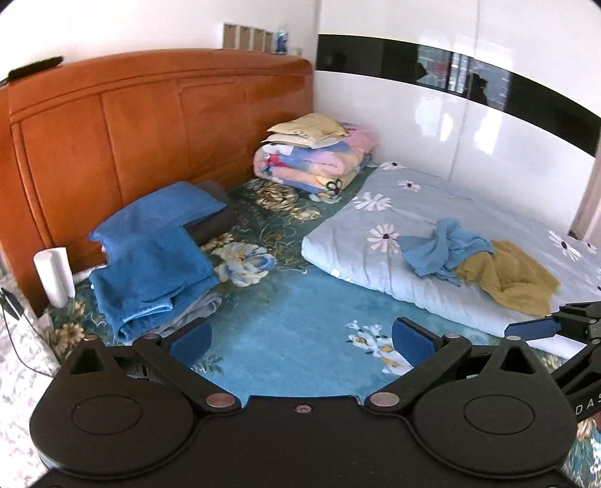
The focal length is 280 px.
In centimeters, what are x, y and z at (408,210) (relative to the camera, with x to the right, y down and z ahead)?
(42.2, -16.5, 108.6)

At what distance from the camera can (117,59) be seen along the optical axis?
55.0cm

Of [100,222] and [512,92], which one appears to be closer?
[100,222]

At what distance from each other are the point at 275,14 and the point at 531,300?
178.9 centimetres

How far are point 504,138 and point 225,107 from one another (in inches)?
64.69

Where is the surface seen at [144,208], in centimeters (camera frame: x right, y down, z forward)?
(-47.2, -12.4, 72.6)

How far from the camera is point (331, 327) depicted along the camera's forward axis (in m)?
0.649

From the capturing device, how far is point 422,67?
1.392 metres

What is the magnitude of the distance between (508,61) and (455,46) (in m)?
0.358

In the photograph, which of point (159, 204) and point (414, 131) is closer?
point (159, 204)

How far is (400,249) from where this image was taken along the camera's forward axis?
32.50 inches

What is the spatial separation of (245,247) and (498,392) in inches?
33.85

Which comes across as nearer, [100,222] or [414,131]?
[100,222]

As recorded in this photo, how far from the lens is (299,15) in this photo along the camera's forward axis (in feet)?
4.392

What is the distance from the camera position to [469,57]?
1.203m

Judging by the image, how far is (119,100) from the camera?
606 mm

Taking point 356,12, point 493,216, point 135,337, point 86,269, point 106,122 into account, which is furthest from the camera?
point 356,12

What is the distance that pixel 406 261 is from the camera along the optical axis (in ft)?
2.415

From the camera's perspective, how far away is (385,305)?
0.718 meters

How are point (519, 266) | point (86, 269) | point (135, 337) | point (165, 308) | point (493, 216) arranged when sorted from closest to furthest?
point (135, 337), point (165, 308), point (86, 269), point (519, 266), point (493, 216)

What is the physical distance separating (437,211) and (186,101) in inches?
42.95

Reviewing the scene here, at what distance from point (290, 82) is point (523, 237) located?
143.6cm

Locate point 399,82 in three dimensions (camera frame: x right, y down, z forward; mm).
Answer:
(615, -1089, 1512)
